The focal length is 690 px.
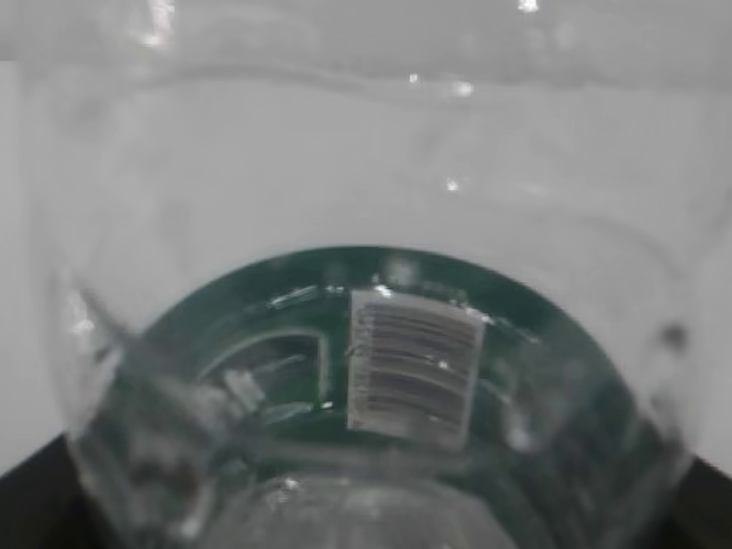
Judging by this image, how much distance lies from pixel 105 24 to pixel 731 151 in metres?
0.30

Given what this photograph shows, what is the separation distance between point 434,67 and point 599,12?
8.9cm

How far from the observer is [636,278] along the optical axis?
23.3 centimetres

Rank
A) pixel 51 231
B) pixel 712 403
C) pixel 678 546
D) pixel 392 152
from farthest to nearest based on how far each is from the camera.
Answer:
pixel 392 152
pixel 51 231
pixel 712 403
pixel 678 546

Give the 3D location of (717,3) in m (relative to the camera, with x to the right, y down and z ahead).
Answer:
(0.180, -0.139, 0.356)

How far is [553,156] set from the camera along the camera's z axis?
30.0 centimetres

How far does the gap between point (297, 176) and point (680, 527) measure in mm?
231

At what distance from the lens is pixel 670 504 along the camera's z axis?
0.252 feet

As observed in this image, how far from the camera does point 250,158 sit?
293 mm

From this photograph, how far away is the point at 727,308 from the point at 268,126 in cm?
19.7

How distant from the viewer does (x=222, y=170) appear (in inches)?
11.19

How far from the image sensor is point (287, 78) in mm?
346

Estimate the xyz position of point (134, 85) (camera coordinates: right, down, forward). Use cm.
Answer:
(-11.0, -8.9, 32.6)

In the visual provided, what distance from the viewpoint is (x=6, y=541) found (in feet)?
0.23

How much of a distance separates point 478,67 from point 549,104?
49 millimetres

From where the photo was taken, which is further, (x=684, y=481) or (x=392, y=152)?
(x=392, y=152)

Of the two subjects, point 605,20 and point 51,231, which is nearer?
point 51,231

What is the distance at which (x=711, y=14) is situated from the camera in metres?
0.36

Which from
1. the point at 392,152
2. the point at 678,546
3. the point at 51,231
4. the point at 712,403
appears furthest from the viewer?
the point at 392,152

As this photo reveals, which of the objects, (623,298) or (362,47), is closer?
(623,298)

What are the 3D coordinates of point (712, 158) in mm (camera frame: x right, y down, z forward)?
(148, -50, 298)

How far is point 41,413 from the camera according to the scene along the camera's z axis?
0.17m

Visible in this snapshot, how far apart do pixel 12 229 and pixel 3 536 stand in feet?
0.62
